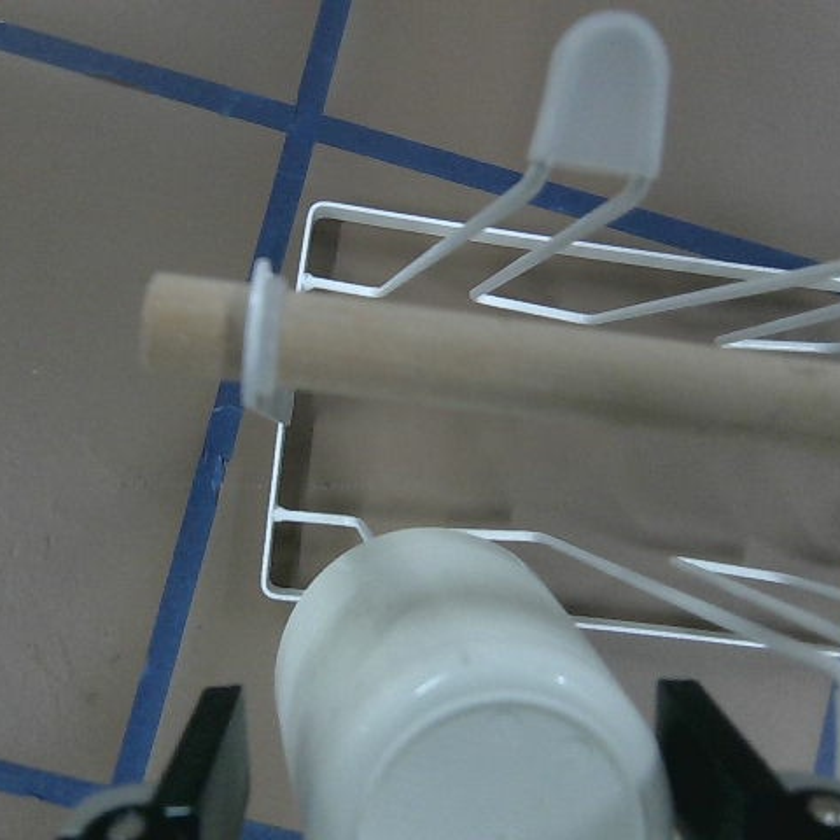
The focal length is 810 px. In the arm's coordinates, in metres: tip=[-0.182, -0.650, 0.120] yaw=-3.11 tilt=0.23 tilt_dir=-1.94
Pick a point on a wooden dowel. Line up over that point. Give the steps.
Wooden dowel: at (578, 368)
Where the gripper would land: (446, 713)
Gap right in the image ~ 0.010 m
Gap up in the image ~ 0.059 m
Image right, in the arm's axes = (cos(yaw), sin(yaw)) = (cos(-3.11), sin(-3.11)) = (-1.000, -0.032)
Image up, in the arm's axes = (-sin(yaw), cos(yaw)) = (0.032, -1.000)
Move = gap right * image right + gap up * image up = 0.010 * (-1.000, -0.032) + 0.059 * (0.032, -1.000) = (-0.008, -0.059) m
Goal = tip + move = (-0.182, -0.650) + (-0.008, -0.059) = (-0.190, -0.709) m
Distance to move = sqrt((-0.008)**2 + (-0.059)**2) = 0.060 m
Already lined up (within 0.02 m)? 0.060 >= 0.02, so no
